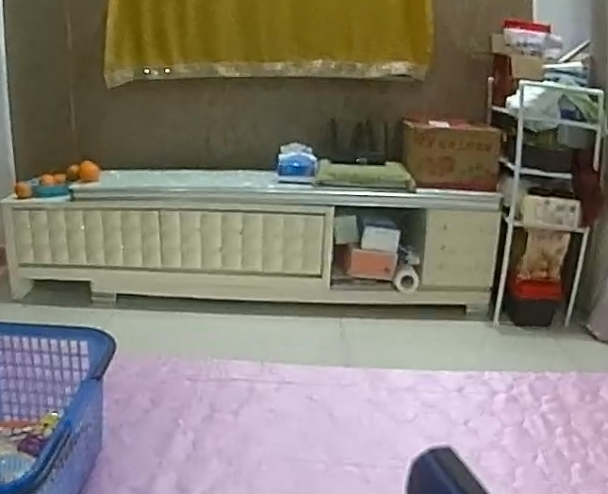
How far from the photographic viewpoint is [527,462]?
566 mm

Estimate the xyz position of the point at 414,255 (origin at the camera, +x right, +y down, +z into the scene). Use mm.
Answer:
(364, 23, 1880)

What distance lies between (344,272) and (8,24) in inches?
60.60

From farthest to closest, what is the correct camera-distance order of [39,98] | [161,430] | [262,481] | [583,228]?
[39,98], [583,228], [161,430], [262,481]

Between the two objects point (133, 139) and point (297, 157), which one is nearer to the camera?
point (297, 157)

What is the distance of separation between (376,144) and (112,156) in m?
0.972

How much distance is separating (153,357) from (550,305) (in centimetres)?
150.9

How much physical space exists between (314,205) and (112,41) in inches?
35.05

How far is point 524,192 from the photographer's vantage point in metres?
1.754

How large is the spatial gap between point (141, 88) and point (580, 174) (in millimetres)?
1535

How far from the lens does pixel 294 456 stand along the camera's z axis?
56.6cm

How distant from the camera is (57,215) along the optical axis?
5.777 feet

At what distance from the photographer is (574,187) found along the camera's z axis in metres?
1.730

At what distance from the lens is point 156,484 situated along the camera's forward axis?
505 millimetres

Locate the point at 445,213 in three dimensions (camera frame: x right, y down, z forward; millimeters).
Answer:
(453, -107, 1804)

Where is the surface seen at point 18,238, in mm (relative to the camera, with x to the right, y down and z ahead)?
(-958, -35, 1787)

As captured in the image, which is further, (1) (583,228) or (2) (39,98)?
(2) (39,98)

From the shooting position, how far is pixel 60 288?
194.1cm

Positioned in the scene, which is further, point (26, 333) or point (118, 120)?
point (118, 120)

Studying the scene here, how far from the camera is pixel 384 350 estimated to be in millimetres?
1665

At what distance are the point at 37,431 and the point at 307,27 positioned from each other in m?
1.670

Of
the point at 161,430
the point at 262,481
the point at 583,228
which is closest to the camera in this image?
the point at 262,481

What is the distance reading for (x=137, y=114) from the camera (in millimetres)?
2014
